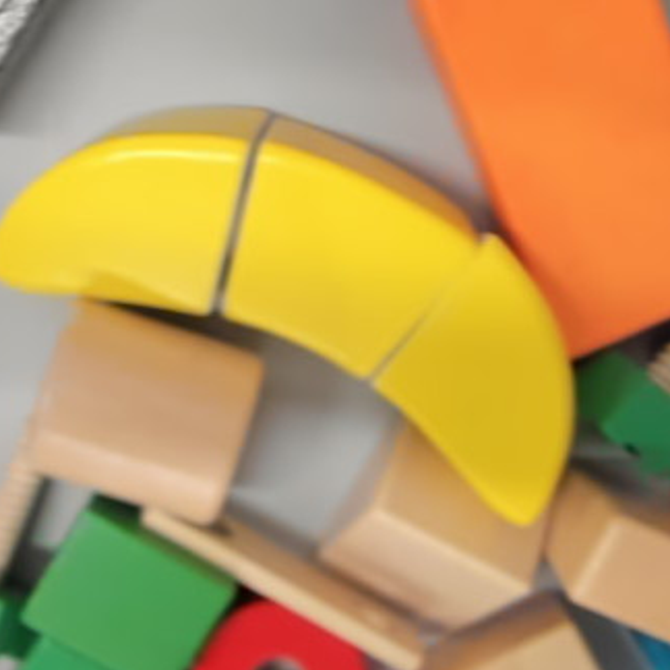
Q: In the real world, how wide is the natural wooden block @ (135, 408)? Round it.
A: 5 centimeters
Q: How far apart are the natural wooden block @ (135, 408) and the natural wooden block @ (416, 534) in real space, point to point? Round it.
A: 7 centimeters
